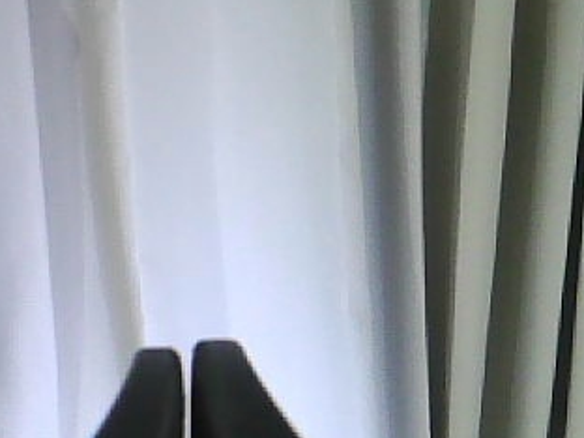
Input: what is distance of pixel (x=414, y=347) to the camera
Output: 42.1 inches
Input: what is distance of pixel (x=274, y=229) to the camera
Output: 35.7 inches
Input: what is distance of pixel (x=47, y=433) to the camera
Output: 36.7 inches
